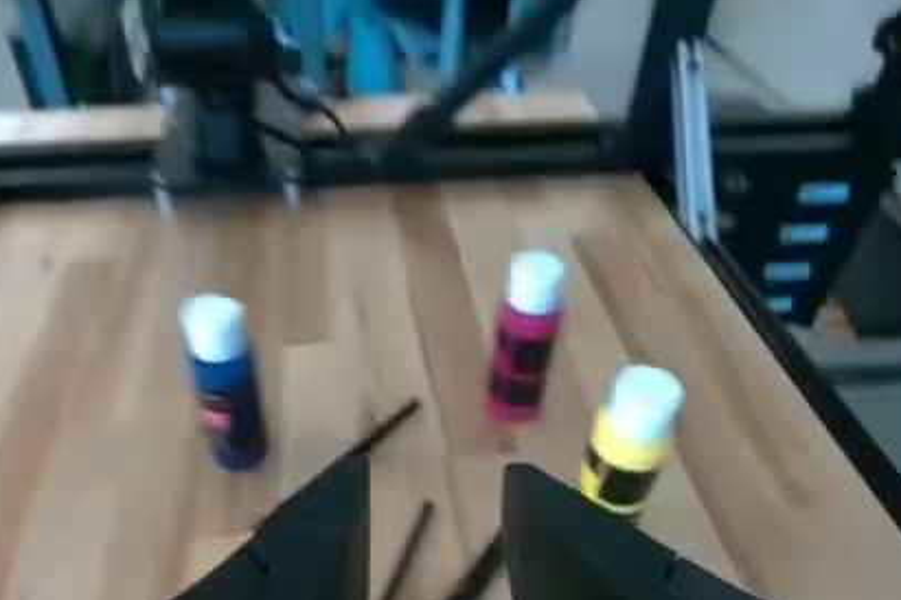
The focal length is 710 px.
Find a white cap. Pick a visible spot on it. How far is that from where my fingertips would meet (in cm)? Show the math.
Where the fingertips would meet: at (440, 506), depth ≈ 11.0 cm
White cap: at (538, 268), depth ≈ 35.1 cm
Ahead = object depth - fingertip depth = 35.1 - 11.0 = 24.1 cm
Right of the fingertips ≈ 7.0 cm
Down from the fingertips ≈ -7.6 cm
Distance = √(ahead² + right² + down²) = √(24.1² + 7.0² + (-7.6)²) = 26.2 cm
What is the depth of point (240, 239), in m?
0.552
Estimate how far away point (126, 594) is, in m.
0.335
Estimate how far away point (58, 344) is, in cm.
46.3
